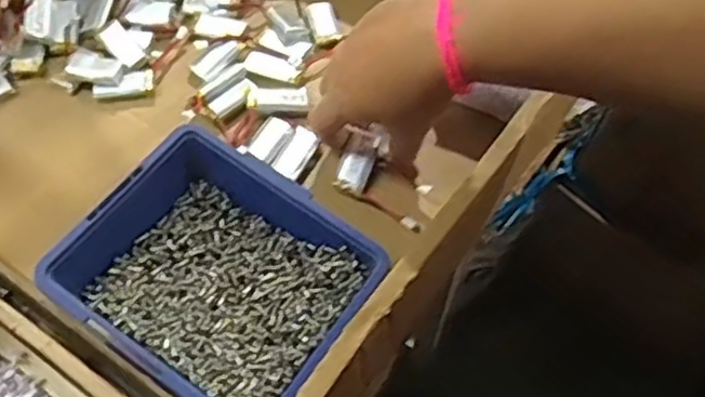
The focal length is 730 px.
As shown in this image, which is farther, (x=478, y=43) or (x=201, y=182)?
(x=201, y=182)

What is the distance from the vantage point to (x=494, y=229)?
3.327 feet

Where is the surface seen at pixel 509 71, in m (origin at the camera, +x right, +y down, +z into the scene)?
(0.075, -0.061, 0.355)

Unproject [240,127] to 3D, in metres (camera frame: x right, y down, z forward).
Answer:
(-0.073, -0.046, 0.473)

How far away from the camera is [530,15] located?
1.127 ft

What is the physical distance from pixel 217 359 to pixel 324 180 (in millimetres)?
148

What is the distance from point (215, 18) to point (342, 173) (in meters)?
0.166

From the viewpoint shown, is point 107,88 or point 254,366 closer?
point 254,366

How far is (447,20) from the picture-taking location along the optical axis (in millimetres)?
340

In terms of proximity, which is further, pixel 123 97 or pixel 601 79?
pixel 123 97

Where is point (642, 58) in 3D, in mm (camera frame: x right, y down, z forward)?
(129, -62, 329)

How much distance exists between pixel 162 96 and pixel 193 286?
0.170 metres

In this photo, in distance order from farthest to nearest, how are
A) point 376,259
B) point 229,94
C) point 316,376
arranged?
point 229,94, point 376,259, point 316,376

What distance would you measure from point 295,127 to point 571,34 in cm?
20.0

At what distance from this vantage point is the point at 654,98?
1.104ft

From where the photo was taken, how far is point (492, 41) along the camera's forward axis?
349mm

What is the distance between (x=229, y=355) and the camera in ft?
1.194

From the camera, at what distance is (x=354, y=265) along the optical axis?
0.387 m

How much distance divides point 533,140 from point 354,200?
123 millimetres

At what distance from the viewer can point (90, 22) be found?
533mm

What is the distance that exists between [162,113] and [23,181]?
100 millimetres

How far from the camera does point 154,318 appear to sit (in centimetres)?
37.2

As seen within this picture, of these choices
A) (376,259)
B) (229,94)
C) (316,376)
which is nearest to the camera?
(316,376)
